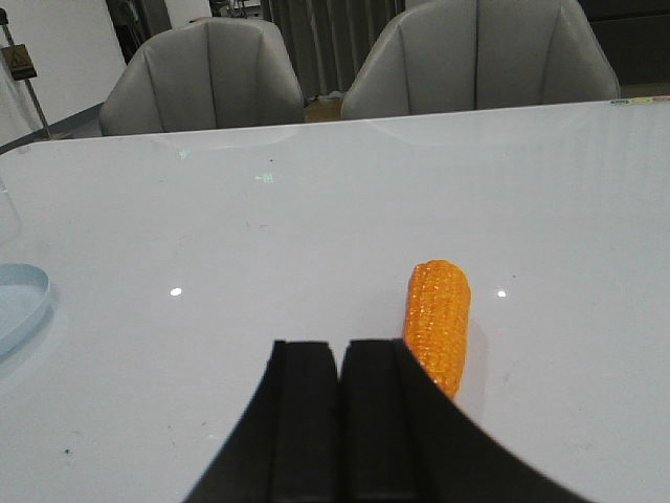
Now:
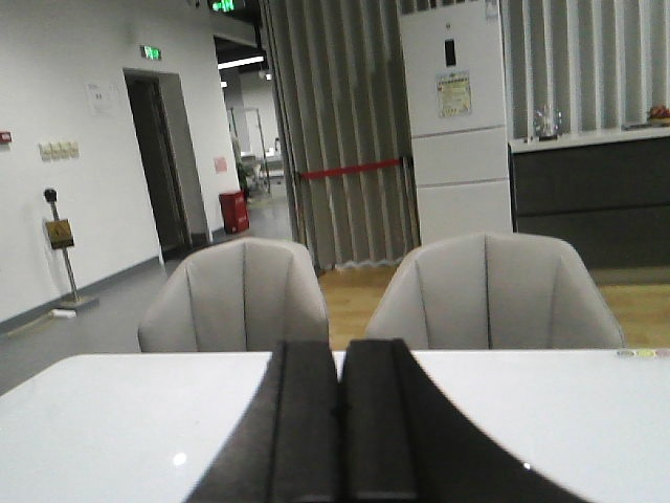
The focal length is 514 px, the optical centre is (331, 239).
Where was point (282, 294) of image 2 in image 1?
[252, 79]
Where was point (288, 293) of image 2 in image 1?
[259, 77]
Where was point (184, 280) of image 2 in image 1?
[144, 68]
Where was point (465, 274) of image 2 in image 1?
[453, 38]
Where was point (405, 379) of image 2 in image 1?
on the gripper
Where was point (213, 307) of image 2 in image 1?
[178, 98]
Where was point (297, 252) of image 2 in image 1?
[267, 29]
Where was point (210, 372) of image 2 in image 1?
[175, 145]
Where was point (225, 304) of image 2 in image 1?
[192, 94]
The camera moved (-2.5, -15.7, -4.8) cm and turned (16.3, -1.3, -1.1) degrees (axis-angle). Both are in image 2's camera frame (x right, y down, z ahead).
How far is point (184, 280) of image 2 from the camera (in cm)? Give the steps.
Match in image 1: (144, 68)
Lens distortion: small
With the camera's turn undone = (144, 68) rotated by (-16.3, 1.3, 1.1) degrees = (168, 218)
Shift in y = 218 - 280 = -62 px
Pixels from centre = 218 - 239 = -21 px
Depth = (focal length * move down - pixels from centre * move ahead) / shift = (514 * (-15.7) - (-21) * (-4.8)) / (-62) = (-8069.8 - 100.8) / (-62) = -8170.6 / (-62) = 131.8 cm
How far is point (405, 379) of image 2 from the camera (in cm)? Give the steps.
Match in image 1: it moves with the camera, so can't triangulate
Depth by eye ~ 9.5 cm
